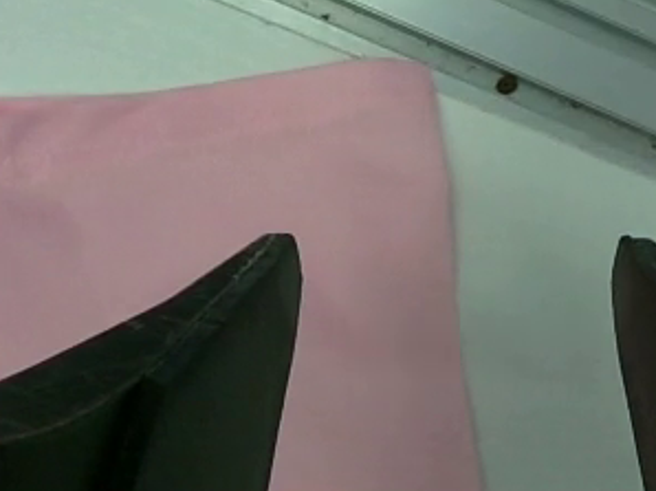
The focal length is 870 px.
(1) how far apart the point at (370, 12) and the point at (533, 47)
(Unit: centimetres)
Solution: ~5.5 cm
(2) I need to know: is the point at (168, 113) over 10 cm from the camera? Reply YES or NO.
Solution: YES.
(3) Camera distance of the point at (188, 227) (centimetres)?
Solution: Depth: 24.8 cm.
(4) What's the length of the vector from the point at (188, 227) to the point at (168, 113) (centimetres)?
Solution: ~3.3 cm
